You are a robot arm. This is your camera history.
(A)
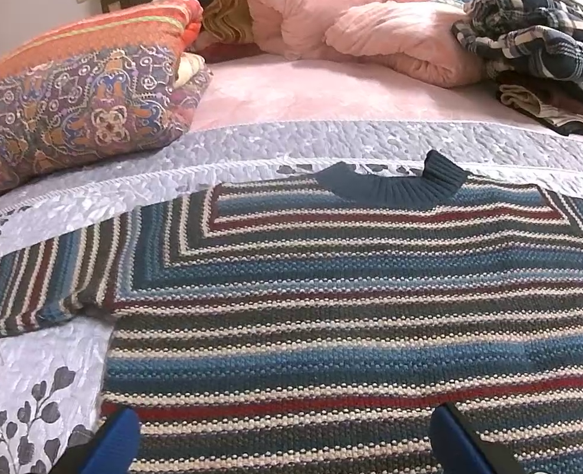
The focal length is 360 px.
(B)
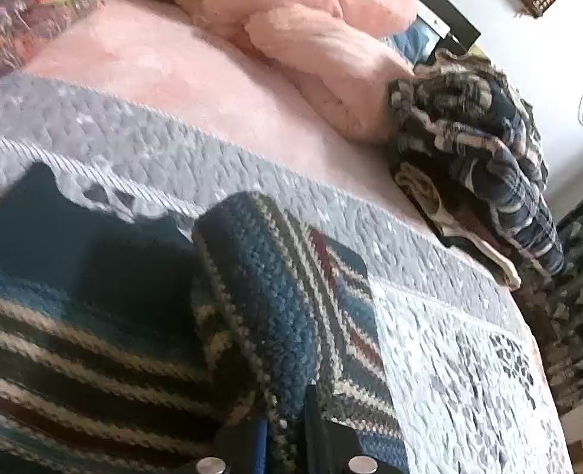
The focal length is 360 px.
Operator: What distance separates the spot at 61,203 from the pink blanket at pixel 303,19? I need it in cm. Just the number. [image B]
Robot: 64.9
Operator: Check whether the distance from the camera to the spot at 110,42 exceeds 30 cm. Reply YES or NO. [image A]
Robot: YES
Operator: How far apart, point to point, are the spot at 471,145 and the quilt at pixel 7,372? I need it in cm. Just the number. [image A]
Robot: 67.2
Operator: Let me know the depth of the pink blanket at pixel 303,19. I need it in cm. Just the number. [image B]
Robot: 66.0
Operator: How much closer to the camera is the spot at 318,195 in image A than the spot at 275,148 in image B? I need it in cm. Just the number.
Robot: 10.9
